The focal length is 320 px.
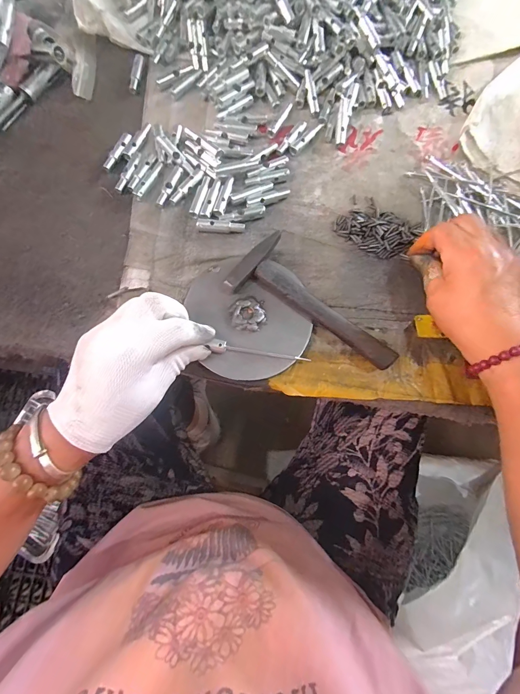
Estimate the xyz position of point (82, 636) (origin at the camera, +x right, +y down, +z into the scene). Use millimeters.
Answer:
(-128, 208, 228)

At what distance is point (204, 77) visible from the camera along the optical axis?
1.302ft

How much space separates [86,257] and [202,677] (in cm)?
36.6

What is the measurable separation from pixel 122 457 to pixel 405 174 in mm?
495

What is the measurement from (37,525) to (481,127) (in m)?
0.905

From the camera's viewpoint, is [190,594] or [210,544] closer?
[190,594]

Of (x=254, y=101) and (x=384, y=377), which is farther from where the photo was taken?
(x=254, y=101)

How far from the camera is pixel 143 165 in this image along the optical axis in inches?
14.11

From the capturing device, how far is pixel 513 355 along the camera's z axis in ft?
0.823

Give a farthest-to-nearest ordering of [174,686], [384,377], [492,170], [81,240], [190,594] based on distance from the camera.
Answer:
[492,170], [81,240], [384,377], [190,594], [174,686]

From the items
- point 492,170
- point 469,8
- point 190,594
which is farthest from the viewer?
point 469,8

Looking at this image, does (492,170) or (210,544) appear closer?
(210,544)

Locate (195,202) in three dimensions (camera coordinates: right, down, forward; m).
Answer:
(-0.071, -0.159, 0.348)

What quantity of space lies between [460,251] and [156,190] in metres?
0.314

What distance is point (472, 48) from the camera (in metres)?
0.415

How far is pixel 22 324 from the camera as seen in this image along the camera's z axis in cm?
31.2

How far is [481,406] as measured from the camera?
1.000ft

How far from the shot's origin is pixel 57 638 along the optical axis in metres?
0.229

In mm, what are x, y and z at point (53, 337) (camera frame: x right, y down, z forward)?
(-201, -9, 310)

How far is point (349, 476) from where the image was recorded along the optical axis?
400mm

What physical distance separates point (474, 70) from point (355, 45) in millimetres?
166

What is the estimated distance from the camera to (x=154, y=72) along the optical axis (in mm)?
397

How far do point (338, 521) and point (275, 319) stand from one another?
0.898 feet
